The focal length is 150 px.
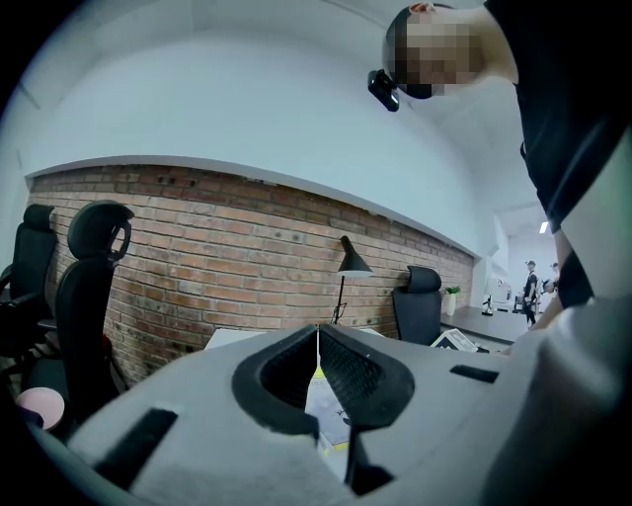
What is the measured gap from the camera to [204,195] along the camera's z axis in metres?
0.57

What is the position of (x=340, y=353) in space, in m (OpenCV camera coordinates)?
(0.015, 0.061, 0.079)

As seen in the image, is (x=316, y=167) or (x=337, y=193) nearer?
(x=316, y=167)

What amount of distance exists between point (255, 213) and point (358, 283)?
65.6 centimetres

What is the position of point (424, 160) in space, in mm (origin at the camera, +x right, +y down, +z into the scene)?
(897, -759, 953)

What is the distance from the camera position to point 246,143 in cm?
51.4

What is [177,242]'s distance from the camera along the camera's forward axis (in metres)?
0.52

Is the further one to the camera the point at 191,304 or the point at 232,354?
the point at 191,304

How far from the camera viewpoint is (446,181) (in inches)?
42.36

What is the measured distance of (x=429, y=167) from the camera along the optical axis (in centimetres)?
96.9

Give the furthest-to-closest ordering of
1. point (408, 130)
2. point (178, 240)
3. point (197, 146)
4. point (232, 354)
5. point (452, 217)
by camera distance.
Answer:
point (452, 217) > point (408, 130) > point (178, 240) > point (197, 146) > point (232, 354)

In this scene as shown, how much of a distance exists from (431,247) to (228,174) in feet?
5.07

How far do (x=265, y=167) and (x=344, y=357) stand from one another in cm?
65.3

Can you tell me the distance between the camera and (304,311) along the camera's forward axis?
70.3 cm

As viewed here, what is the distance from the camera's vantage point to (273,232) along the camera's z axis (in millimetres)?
675

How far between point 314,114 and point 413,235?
1.05 meters

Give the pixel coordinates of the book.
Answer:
(326, 405)

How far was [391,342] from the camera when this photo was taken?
2.92 inches
